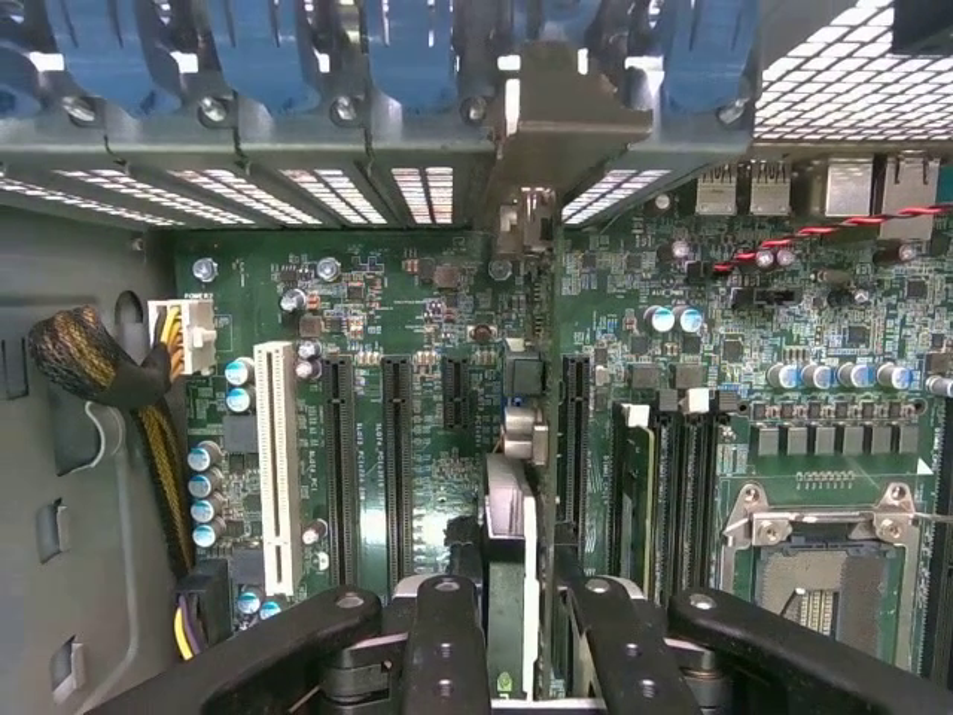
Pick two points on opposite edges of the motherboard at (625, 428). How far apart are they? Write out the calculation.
True span ≈ 27.4 cm
Edges: (188, 406), (941, 444)
Span in pixels = √((941 − 188)² + (444 − 406)²) = 754 px
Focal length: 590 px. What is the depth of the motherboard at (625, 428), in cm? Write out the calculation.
Distance from the camera = focal length × true span ÷ span in pixels = 590 × 27.4 ÷ 754 = 21.4 cm
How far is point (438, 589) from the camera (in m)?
0.109
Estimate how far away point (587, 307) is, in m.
0.205
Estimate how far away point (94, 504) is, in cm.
16.6
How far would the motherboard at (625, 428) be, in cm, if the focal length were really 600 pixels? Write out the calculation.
Distance from the camera = focal length × true span ÷ span in pixels = 600 × 27.4 ÷ 754 = 21.8 cm
